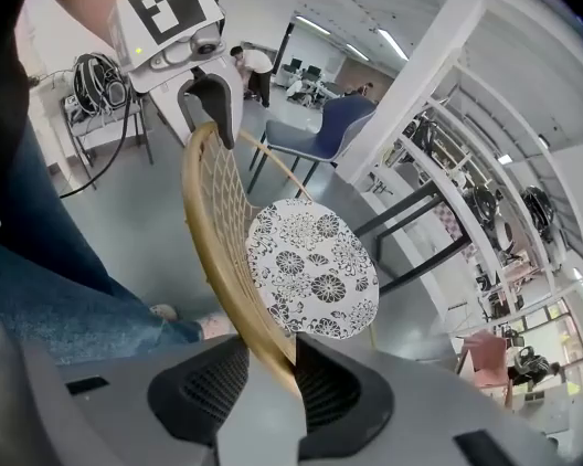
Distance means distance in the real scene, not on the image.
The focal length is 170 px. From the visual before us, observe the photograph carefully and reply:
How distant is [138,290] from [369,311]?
925 millimetres

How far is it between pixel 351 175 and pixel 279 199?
912 millimetres

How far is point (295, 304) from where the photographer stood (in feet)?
1.152

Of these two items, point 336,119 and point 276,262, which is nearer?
point 276,262

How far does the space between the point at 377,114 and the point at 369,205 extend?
0.876 meters

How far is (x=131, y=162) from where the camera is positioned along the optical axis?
35.13 inches

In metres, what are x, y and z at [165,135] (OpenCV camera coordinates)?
(-1.118, -0.933, 1.179)

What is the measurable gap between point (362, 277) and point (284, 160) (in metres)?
1.373

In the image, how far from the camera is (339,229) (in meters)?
0.539

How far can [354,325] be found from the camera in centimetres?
34.7

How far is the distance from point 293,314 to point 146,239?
33.85 inches

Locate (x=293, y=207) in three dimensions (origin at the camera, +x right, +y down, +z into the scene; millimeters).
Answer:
(5, -75, 485)

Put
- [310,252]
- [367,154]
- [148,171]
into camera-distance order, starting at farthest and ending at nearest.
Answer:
[367,154] > [148,171] > [310,252]

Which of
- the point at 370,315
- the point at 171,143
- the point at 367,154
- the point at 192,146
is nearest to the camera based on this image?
the point at 192,146

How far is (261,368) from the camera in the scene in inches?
23.37

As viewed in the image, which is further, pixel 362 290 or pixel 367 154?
pixel 367 154

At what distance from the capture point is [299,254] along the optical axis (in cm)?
45.9

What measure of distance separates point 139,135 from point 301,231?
5.108 feet

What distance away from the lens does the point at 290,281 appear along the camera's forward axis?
39.4 cm

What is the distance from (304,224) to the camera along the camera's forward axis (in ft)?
1.628

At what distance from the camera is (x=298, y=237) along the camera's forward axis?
477 mm

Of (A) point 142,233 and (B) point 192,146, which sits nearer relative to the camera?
(B) point 192,146

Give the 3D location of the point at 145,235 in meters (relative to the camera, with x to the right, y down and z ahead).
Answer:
(-0.772, -0.004, 0.695)
